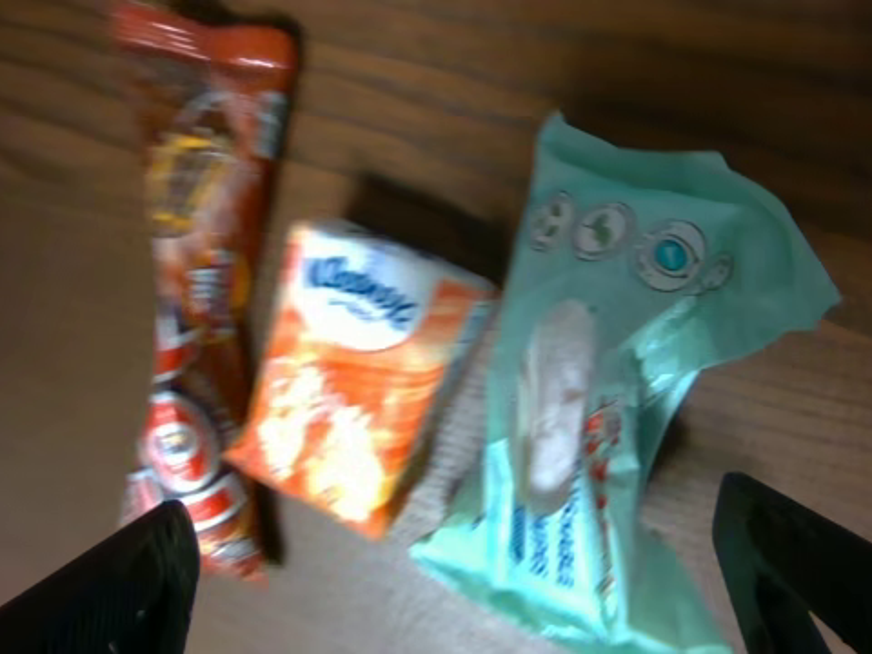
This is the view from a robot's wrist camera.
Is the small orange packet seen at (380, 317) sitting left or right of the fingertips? left
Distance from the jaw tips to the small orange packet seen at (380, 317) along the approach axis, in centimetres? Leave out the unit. 6.0
